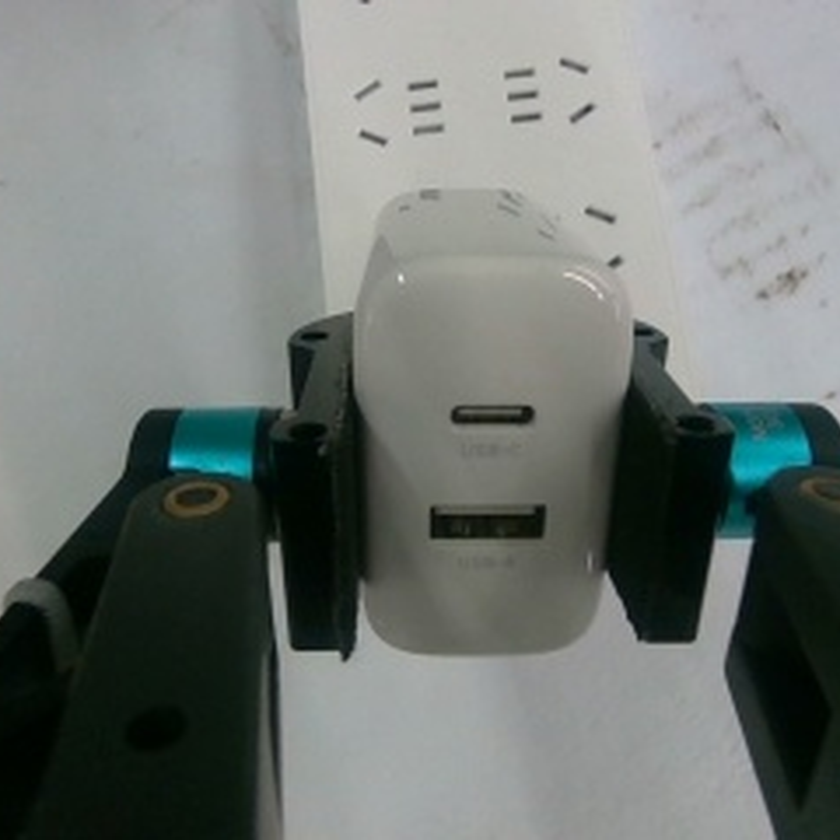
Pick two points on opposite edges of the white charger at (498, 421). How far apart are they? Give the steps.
True span ≈ 3.1 cm
Endpoints: (365, 421), (617, 421)
Span in pixels = 617 - 365 = 252 px
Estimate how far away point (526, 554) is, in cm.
9.8
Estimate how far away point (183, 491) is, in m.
0.07
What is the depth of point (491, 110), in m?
0.19
